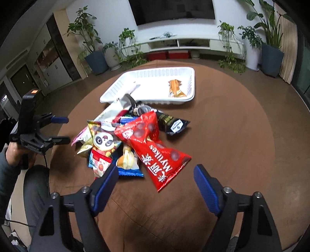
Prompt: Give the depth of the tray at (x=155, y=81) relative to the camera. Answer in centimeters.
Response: 39.2cm

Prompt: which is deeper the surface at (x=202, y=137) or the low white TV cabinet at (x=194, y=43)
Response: The low white TV cabinet at (x=194, y=43)

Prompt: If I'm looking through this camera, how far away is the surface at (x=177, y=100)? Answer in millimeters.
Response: 273mm

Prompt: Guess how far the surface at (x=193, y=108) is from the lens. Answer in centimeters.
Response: 28.5cm

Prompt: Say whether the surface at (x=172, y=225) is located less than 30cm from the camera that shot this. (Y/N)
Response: Y

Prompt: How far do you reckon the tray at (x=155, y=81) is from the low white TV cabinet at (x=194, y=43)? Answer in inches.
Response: 72.6in

